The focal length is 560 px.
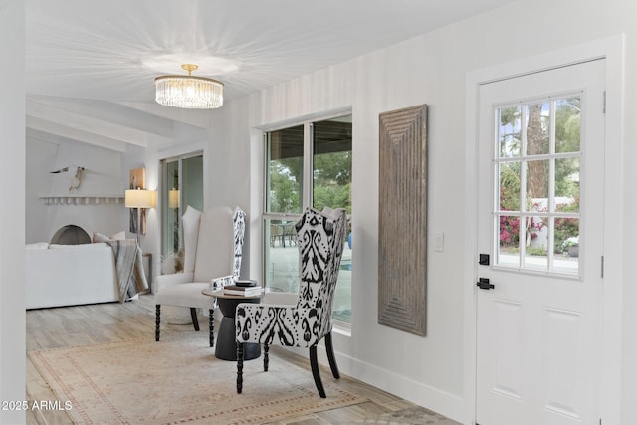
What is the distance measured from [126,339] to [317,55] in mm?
3239

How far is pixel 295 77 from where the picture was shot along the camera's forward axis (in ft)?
16.3

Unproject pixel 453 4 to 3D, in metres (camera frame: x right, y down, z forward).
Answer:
(0.76, -1.16, 3.13)

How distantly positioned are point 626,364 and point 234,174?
4353 millimetres

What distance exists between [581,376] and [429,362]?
1.06 meters

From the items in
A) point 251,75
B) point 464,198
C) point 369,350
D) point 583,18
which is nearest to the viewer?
point 583,18

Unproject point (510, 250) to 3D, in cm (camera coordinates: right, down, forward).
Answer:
(108, 21, 314)

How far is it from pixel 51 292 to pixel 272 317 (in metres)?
4.32

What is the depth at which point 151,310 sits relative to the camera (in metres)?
6.93

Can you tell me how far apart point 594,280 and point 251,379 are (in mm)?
2526

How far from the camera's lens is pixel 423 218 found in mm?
3660

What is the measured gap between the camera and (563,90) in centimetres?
284

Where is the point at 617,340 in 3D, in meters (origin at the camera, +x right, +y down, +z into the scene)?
(1.39, 0.60, 2.59)

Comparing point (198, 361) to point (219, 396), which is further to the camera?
point (198, 361)

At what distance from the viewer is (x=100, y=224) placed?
10609mm

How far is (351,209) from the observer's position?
4465mm

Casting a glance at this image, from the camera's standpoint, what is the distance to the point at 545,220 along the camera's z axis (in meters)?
2.96

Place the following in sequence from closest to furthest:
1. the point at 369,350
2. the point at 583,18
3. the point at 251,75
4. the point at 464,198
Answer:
the point at 583,18 → the point at 464,198 → the point at 369,350 → the point at 251,75

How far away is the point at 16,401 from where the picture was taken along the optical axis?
79.7 inches

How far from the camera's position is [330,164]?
484cm

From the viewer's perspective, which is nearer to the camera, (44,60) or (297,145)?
(44,60)

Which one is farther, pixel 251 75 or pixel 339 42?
pixel 251 75

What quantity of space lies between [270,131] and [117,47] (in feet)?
6.52
